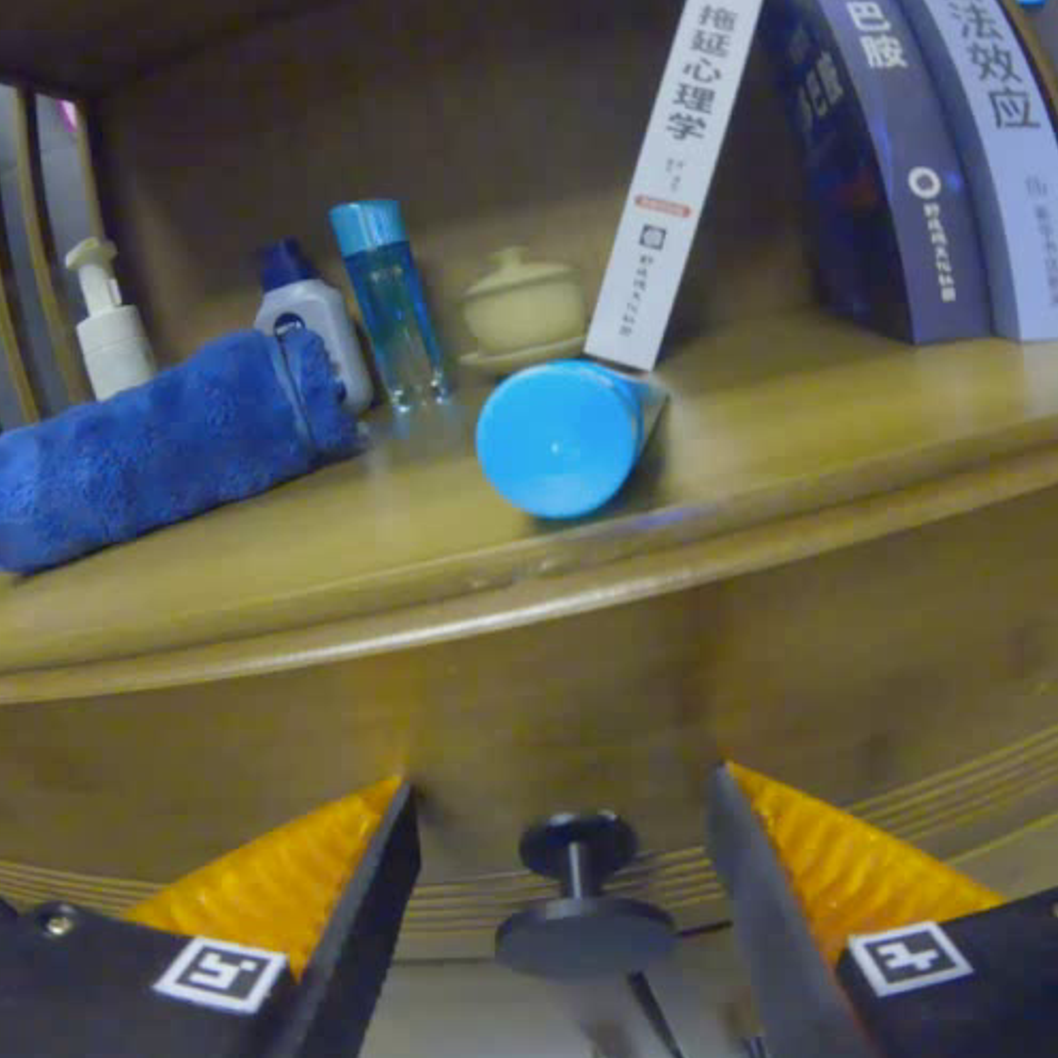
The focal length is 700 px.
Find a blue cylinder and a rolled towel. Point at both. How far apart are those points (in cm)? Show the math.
Blue cylinder: at (562, 440), depth: about 13.9 cm
Rolled towel: at (154, 446), depth: about 23.1 cm
Offset in the image plane: about 15.5 cm
Depth offset = 23.1 - 13.9 = 9.2 cm
Distance = sqrt(offset in the image plane^2 + depth offset^2) = sqrt(15.5^2 + 9.2^2) = 18.0 cm
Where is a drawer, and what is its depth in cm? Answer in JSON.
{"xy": [675, 660], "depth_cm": 13.6}
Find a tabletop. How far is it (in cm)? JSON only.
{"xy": [888, 417], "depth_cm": 16.3}
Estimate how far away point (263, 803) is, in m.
0.14
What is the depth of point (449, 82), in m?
0.39
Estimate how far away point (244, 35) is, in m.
0.36
